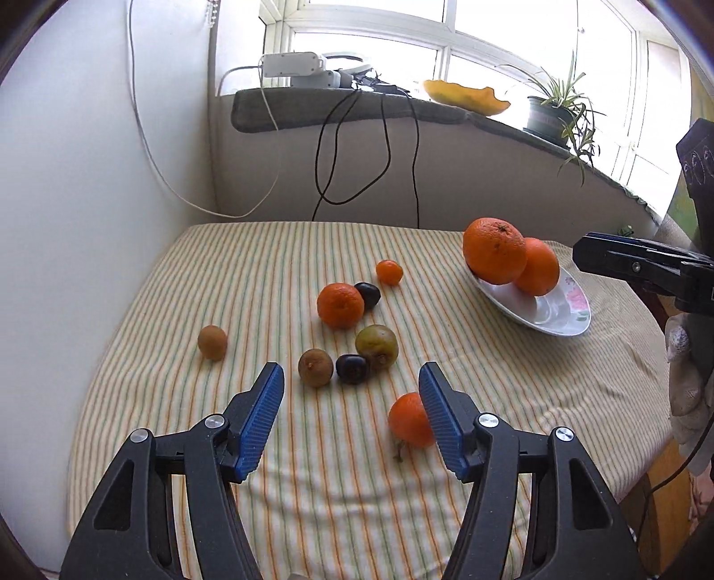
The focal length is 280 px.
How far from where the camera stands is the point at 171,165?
285mm

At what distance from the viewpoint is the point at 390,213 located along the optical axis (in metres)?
0.525

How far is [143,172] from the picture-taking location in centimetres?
22.4

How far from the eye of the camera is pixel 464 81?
926mm

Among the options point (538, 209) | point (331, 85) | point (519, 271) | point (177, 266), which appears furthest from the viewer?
point (538, 209)

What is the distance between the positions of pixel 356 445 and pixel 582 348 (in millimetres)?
275

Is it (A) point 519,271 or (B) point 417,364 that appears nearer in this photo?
(B) point 417,364

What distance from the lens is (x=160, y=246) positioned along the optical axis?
0.289 meters

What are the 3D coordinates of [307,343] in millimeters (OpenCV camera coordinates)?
(-36, 38, 221)

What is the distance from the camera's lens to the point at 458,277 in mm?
309

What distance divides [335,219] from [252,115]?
10.03 inches

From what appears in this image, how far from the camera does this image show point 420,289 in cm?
28.6

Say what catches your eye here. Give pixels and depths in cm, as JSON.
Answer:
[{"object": "small tangerine", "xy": [408, 422], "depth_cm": 14.6}, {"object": "desk", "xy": [512, 392], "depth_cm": 19.0}]

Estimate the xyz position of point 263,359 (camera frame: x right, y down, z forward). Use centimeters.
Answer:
(-6.9, 4.9, 20.2)

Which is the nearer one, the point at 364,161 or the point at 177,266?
the point at 177,266

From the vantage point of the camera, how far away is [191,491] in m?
0.046

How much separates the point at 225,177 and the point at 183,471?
512mm

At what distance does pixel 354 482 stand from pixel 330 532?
3.7 centimetres
